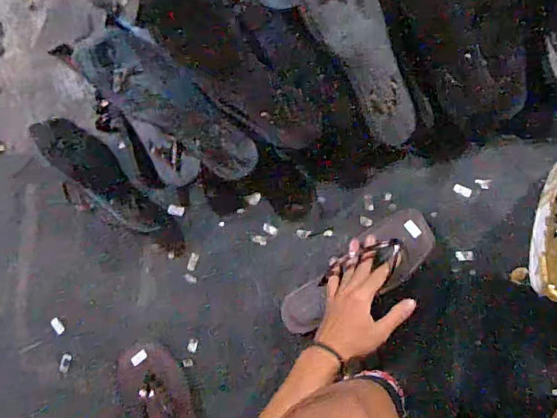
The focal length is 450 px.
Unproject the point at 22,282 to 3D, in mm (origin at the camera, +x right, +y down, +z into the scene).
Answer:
(-384, 118, 761)

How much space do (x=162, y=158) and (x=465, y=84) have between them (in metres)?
0.42

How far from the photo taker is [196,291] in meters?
0.69

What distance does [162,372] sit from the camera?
2.227 ft

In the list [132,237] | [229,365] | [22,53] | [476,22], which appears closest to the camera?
[476,22]

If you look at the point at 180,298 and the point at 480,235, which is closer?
the point at 480,235

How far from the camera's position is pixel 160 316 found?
692 mm

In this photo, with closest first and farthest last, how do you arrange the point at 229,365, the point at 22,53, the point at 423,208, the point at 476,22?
the point at 476,22 → the point at 423,208 → the point at 229,365 → the point at 22,53

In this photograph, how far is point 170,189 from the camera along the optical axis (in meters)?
0.70

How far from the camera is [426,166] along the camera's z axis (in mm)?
596

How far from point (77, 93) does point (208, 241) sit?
324 millimetres

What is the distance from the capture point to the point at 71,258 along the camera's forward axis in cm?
75.3

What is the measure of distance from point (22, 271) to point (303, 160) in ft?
1.56

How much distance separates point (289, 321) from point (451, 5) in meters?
0.46

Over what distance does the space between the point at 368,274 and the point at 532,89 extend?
0.32 metres

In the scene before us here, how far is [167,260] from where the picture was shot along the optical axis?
0.70m

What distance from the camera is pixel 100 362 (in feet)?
2.33

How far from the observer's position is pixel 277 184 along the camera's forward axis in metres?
0.66

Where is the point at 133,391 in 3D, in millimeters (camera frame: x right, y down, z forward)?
(-206, 270, 681)

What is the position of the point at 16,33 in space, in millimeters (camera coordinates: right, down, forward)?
(-411, -278, 836)

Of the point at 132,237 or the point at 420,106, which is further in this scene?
the point at 132,237

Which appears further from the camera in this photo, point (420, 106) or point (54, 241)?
point (54, 241)

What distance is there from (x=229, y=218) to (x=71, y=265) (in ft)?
0.86
